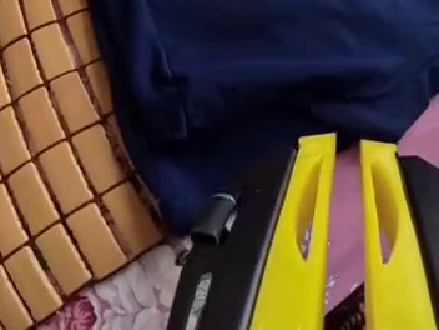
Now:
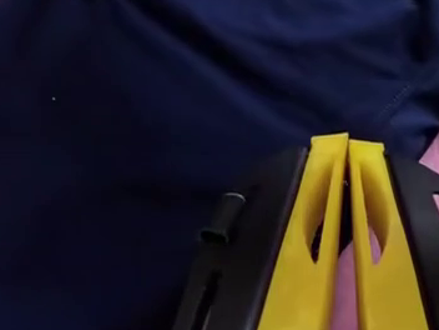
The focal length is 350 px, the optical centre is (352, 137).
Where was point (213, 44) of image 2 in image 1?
out of view
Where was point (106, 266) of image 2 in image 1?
[312, 50]
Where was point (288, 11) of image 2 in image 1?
out of view
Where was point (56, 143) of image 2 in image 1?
out of view
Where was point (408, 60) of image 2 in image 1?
out of view
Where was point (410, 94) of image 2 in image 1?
out of view
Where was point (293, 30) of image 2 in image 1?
out of view
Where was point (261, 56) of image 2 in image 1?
out of view
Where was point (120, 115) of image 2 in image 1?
out of view
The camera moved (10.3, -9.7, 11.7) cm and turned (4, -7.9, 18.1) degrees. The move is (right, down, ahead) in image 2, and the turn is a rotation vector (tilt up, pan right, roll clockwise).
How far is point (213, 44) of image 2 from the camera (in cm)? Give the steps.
Match in image 1: out of view, so can't triangulate
Estimated depth ~ 19.2 cm
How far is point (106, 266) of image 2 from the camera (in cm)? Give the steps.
Match in image 1: (312, 50)
Lens distortion: too large to triangulate
Estimated depth ~ 13.1 cm
